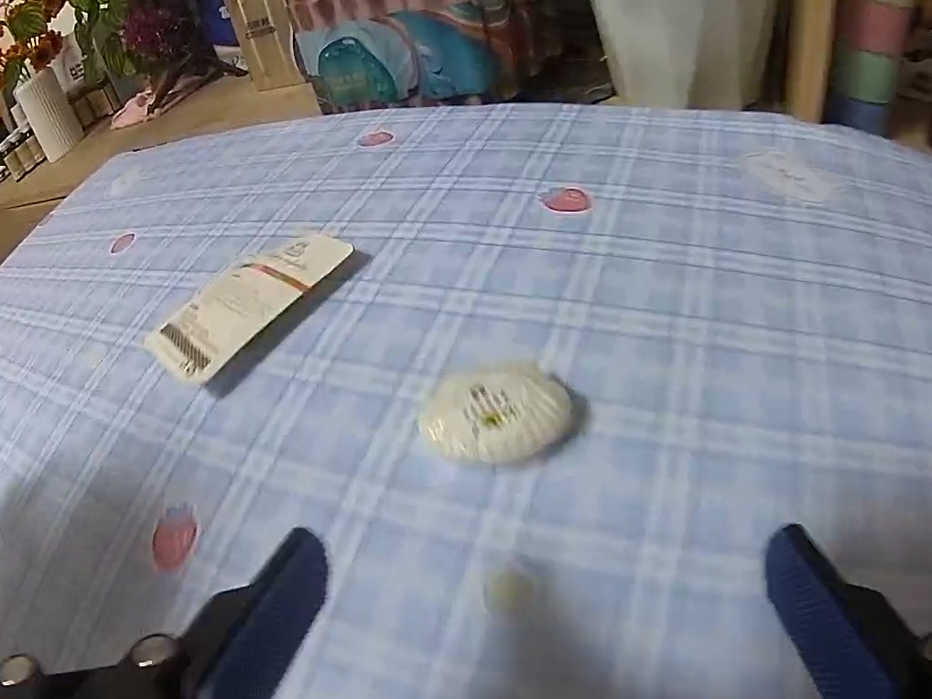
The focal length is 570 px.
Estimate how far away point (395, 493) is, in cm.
19.0
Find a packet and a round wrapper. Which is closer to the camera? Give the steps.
Packet: at (249, 305), depth ~ 24.7 cm
Round wrapper: at (499, 413), depth ~ 19.3 cm
Compare the depths: 19.3 < 24.7
Closer: round wrapper
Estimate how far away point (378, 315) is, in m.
0.251
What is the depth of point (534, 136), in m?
0.355
